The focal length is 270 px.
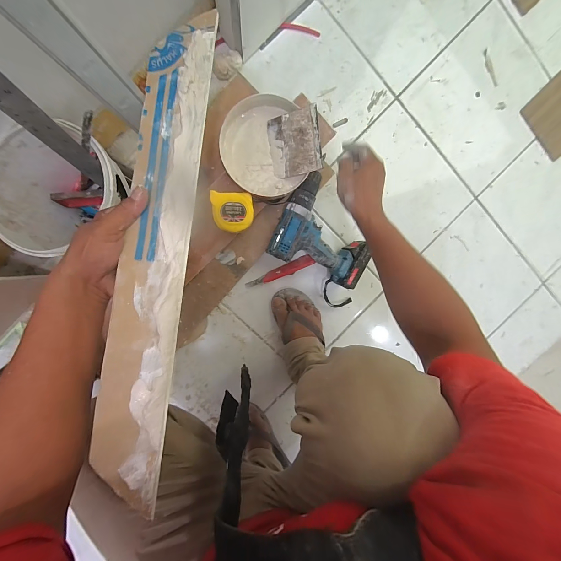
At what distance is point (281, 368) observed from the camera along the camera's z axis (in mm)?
652

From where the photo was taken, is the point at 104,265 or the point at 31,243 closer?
the point at 104,265

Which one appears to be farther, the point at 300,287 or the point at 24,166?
the point at 300,287

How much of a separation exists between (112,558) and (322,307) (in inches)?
20.68

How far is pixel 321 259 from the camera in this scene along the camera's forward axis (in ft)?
1.888

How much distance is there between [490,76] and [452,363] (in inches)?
27.15

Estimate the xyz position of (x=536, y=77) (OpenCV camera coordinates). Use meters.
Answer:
(0.579, -0.459, 0.610)

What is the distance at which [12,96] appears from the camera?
261 mm

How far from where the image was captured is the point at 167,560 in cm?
34.5

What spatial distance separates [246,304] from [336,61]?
22.01 inches

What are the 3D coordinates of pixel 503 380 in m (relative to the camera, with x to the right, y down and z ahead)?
(0.215, 0.096, 0.261)

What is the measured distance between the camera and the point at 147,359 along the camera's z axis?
0.296m

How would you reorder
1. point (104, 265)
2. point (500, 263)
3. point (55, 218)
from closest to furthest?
point (104, 265), point (55, 218), point (500, 263)

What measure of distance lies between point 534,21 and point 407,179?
1.390 ft

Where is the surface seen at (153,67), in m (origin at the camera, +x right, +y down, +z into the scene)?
(-0.150, -0.252, 0.319)

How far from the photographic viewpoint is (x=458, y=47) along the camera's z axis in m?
0.583

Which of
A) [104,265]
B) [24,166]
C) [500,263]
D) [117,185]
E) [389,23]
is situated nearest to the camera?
[104,265]

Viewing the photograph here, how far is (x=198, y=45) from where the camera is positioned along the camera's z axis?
12.82 inches

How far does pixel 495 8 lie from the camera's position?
0.577 meters

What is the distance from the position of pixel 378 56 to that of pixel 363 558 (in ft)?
2.582

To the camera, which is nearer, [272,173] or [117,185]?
[117,185]

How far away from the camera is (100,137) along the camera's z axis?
0.501 metres

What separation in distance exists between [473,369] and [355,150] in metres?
0.362
